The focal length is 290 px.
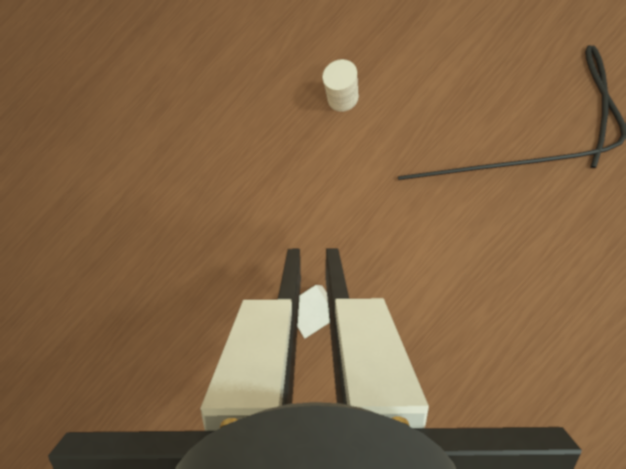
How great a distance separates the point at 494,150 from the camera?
0.219 m

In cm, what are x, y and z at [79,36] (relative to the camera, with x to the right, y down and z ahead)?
(-26.3, -22.4, 33.0)

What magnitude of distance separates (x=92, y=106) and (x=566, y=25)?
43.6 centimetres

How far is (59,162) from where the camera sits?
299 millimetres

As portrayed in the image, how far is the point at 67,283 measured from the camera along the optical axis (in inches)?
10.61

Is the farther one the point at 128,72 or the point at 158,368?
the point at 128,72

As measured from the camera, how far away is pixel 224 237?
248 mm

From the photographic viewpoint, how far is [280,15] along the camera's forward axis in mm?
282

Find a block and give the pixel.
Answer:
(313, 311)

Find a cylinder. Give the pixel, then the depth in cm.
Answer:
(341, 85), 22.3 cm

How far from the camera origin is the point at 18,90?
13.07 inches

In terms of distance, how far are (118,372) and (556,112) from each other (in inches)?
15.72

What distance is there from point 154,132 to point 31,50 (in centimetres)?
21.6

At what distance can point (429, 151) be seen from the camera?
0.750 feet

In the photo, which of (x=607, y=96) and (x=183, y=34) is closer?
(x=607, y=96)

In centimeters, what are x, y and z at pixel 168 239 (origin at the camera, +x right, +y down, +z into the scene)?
(-12.7, 0.5, 25.8)

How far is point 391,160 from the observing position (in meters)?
0.233

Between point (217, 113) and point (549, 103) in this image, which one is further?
point (217, 113)

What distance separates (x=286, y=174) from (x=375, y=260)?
4.06 inches
